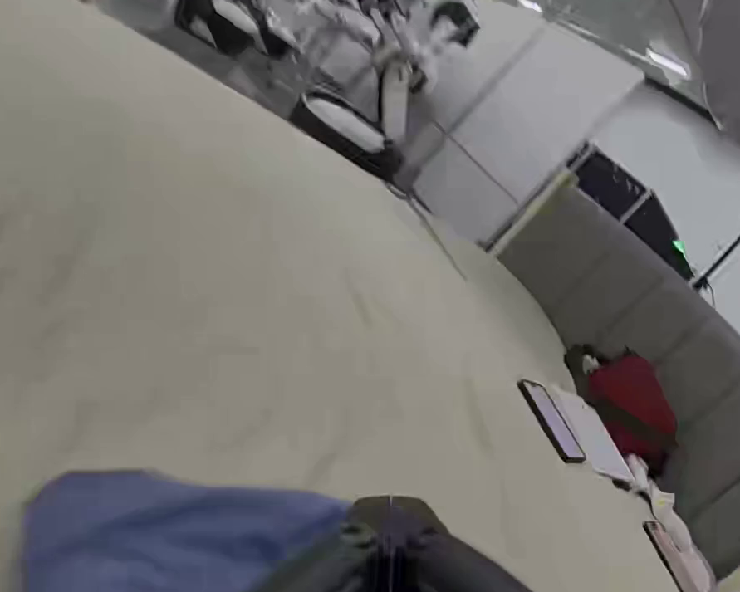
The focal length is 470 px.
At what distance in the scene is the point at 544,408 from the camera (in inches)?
28.75

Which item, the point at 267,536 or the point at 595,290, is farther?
the point at 595,290

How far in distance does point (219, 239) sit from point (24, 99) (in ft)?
0.91

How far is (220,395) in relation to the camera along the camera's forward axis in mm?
319

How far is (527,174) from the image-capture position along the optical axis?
2927 mm

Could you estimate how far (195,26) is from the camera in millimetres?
3051

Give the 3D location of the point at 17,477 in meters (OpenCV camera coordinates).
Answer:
(-0.171, 0.086, 0.176)

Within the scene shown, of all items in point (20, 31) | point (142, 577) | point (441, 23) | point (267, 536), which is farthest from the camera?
point (441, 23)

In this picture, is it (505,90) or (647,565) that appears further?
(505,90)

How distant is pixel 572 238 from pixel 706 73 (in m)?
0.85

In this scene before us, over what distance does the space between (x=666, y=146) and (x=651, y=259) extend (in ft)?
23.99

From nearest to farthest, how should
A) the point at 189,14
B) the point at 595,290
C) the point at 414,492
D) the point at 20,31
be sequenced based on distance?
the point at 414,492 < the point at 20,31 < the point at 595,290 < the point at 189,14

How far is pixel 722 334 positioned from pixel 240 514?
1052 millimetres

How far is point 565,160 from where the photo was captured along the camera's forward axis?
2.75m

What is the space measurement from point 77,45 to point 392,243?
2.120 ft

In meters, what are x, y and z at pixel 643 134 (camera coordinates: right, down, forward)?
(4.657, -2.796, 6.896)

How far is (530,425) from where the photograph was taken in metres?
0.66

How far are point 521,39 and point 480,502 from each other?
371.5 centimetres

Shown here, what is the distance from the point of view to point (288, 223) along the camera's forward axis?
0.62 metres

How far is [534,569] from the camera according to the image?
39.3 centimetres

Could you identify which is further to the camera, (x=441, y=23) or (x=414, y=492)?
(x=441, y=23)

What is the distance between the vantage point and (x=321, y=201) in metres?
0.78

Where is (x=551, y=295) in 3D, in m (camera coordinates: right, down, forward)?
(0.507, -0.002, 1.259)
